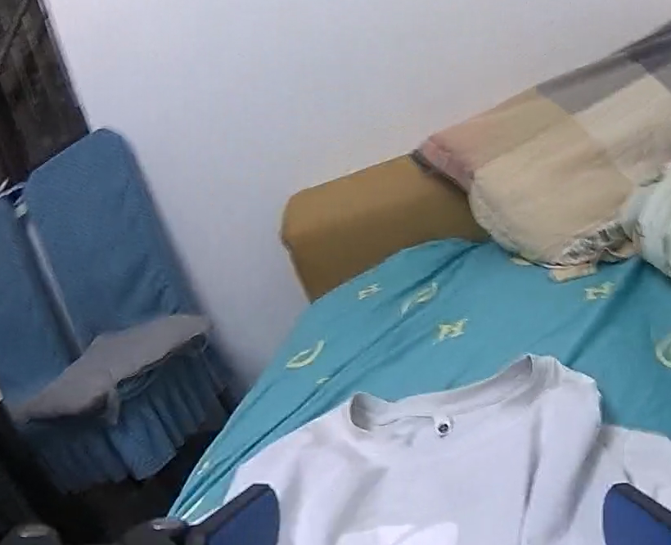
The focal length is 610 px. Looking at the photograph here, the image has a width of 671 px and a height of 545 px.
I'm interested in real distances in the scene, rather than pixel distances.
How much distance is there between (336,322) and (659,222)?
0.52 m

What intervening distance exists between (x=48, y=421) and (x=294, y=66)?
880 millimetres

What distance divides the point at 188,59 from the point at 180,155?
0.22m

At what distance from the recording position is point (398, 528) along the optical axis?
44.7cm

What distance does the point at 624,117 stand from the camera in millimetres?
885

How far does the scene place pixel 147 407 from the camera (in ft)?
3.81

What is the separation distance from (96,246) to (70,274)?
12.1 cm

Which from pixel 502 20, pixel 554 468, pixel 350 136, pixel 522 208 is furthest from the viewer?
pixel 350 136

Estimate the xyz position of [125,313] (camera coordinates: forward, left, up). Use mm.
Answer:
(1473, 532, -91)

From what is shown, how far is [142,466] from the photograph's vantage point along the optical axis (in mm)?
1111

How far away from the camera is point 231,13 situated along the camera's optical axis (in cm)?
124.3

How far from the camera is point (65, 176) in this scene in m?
1.43

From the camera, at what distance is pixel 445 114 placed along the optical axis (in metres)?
1.20

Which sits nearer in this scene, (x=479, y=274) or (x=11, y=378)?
(x=479, y=274)

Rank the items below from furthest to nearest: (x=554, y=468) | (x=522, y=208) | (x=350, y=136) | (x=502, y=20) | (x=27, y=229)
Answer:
(x=27, y=229)
(x=350, y=136)
(x=502, y=20)
(x=522, y=208)
(x=554, y=468)

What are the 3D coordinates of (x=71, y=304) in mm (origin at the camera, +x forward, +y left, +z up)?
(1516, 707, -65)

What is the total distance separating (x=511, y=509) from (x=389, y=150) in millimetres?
950

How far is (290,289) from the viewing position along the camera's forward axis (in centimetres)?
141.5

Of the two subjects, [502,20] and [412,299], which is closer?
[412,299]

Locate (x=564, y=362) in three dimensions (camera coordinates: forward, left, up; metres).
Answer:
(0.588, -0.233, -0.090)

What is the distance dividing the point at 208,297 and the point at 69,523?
0.69 metres

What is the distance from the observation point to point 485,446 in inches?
19.39

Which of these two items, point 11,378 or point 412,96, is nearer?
point 412,96
